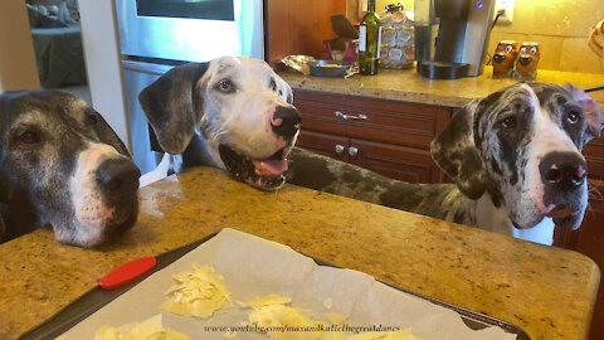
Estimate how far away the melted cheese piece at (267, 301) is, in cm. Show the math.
Edges: (244, 304), (290, 299)
Actual size: about 7.1 cm
Size in the image = sqrt((290 - 244)^2 + (304 - 299)^2) = 46 px
Focal length: about 510 px
Depth = focal length * actual size / size in the image = 510 * 7.1 / 46 = 78.7 cm
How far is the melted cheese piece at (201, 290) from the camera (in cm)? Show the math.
Edges: (161, 304), (233, 304)
Actual size: about 11.0 cm
Size in the image = 233 - 161 = 72 px
Depth = focal length * actual size / size in the image = 510 * 11.0 / 72 = 77.9 cm
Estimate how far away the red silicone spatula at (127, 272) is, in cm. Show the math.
Edges: (99, 286), (155, 258)
Actual size: about 10.4 cm
Size in the image = sqrt((155 - 99)^2 + (286 - 258)^2) = 63 px
Depth = focal length * actual size / size in the image = 510 * 10.4 / 63 = 84.2 cm
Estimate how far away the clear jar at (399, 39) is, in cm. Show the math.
Edges: (398, 2), (398, 69)
Actual size: about 36.2 cm
Size in the image = 69 - 2 = 67 px
Depth = focal length * actual size / size in the image = 510 * 36.2 / 67 = 275.6 cm
